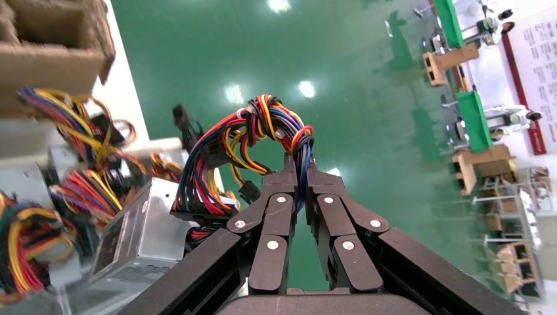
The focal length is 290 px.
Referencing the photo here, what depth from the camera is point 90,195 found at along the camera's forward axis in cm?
34.5

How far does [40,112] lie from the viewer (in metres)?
0.333

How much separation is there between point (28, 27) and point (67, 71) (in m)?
0.092

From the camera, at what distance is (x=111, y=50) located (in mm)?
425

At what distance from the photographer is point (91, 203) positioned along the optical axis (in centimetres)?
34.8

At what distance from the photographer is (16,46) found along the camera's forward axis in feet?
1.133

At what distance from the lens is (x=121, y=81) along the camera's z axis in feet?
2.175

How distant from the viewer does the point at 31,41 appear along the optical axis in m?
0.440

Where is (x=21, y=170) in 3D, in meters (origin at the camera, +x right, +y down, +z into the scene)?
(-0.324, 0.013, 0.355)

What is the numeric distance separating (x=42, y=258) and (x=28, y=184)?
0.316 ft

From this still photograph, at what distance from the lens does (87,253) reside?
37.6 centimetres

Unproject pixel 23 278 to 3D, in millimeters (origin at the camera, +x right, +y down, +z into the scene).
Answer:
(-275, 126, 304)

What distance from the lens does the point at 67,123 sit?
0.345m

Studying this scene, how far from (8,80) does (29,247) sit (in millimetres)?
232

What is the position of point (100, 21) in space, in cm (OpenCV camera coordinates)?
(-27.1, -20.9, 42.7)

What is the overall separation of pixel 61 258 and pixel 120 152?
0.490 ft

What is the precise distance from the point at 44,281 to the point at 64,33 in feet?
1.210
